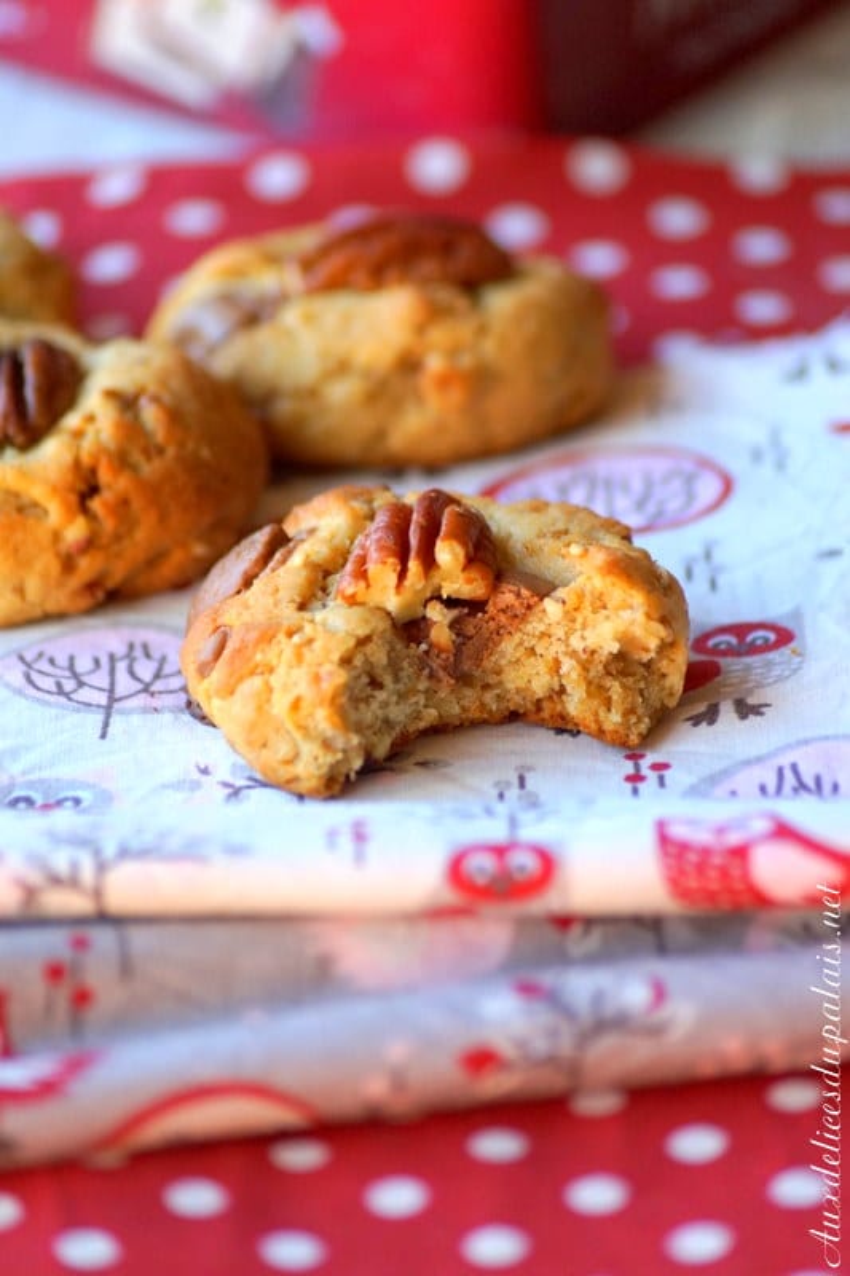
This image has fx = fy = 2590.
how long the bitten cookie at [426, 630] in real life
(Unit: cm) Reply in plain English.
Probably 6.2 centimeters.
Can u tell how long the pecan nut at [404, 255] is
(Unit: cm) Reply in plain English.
Around 3.1 centimeters long.
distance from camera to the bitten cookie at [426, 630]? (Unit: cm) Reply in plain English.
32.0 centimeters or so.
